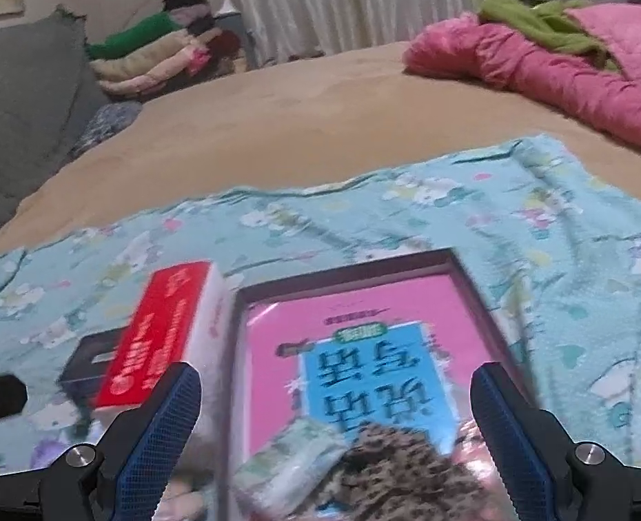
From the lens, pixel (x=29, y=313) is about 54 cm away.
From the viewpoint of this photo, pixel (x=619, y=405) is 25 cm away.
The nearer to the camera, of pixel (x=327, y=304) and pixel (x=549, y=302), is pixel (x=549, y=302).
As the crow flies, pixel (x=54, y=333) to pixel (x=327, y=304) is 37 cm.
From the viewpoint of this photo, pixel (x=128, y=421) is 9 cm away.
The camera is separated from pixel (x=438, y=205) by 55 cm.
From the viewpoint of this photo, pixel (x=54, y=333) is 49 cm away.
